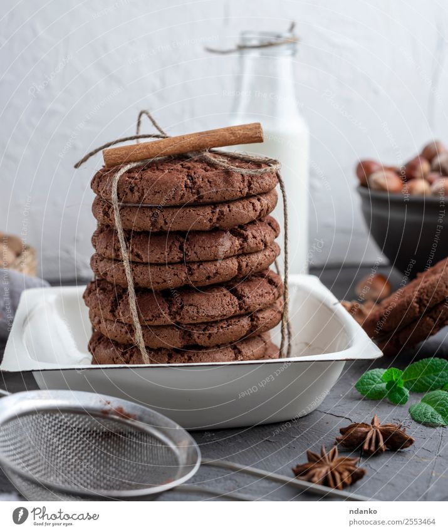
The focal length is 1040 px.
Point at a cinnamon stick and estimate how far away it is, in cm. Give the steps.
Position in the image: (184, 143)
Endpoints: (104, 157), (262, 131)
Size in pixels = √((262 - 104)² + (157 - 131)²) = 160 px
Actual size ≈ 7.2 cm
Distance from the camera = focal length × actual size / size in pixels = 1040 × 7.2 / 160 = 46.8 cm
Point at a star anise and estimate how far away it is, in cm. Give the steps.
Position in the image: (374, 437)
Endpoints: (338, 436), (413, 438)
Size in pixels = √((413 - 338)² + (438 - 436)²) = 75 px
Actual size ≈ 3.3 cm
Distance from the camera = focal length × actual size / size in pixels = 1040 × 3.3 / 75 = 45.8 cm
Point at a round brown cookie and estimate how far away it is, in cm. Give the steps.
Position in the image: (187, 300)
Endpoints: (87, 306), (282, 294)
Size in pixels = √((282 - 87)² + (306 - 294)²) = 195 px
Actual size ≈ 8.8 cm
Distance from the camera = focal length × actual size / size in pixels = 1040 × 8.8 / 195 = 46.9 cm
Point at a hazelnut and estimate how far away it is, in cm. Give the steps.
Position in the image: (385, 181)
Endpoints: (368, 178), (402, 184)
Size in pixels = √((402 - 368)² + (184 - 178)²) = 35 px
Actual size ≈ 2.2 cm
Distance from the camera = focal length × actual size / size in pixels = 1040 × 2.2 / 35 = 65.4 cm
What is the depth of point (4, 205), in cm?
74.9
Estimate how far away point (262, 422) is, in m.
0.470
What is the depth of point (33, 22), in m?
0.712
